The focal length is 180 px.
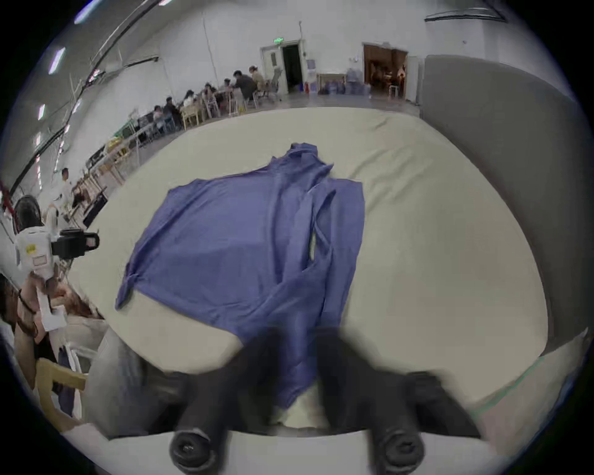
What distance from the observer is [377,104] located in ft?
11.26

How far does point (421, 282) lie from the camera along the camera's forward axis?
234mm

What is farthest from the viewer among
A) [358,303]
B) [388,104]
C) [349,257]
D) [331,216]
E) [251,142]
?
[388,104]

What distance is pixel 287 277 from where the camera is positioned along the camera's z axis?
26.1 centimetres

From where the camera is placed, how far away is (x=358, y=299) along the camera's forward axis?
23.7 cm

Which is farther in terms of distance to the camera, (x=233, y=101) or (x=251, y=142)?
(x=233, y=101)

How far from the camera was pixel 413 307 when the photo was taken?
21.4cm

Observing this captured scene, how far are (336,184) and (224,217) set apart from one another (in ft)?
0.88

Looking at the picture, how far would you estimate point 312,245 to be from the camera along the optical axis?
30.1 centimetres

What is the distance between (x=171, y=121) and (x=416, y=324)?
6617 millimetres

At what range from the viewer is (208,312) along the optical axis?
0.797ft

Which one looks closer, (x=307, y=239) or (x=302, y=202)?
(x=307, y=239)

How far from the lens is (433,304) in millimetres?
208

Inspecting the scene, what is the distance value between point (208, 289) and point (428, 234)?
0.42 metres

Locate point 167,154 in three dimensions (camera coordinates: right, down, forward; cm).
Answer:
(-85.9, -55.4, 87.2)

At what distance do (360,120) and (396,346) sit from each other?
96.5 centimetres

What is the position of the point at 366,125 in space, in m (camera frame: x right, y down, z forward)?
(0.331, -0.538, 0.690)

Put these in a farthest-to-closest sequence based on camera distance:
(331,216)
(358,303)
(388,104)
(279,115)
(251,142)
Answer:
(388,104)
(279,115)
(251,142)
(331,216)
(358,303)

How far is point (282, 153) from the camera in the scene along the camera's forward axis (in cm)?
54.6

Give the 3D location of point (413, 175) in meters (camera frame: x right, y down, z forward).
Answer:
(0.329, -0.176, 0.408)

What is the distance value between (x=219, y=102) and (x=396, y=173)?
595.5cm

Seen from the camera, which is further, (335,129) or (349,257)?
(335,129)

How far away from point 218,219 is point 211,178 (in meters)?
0.22
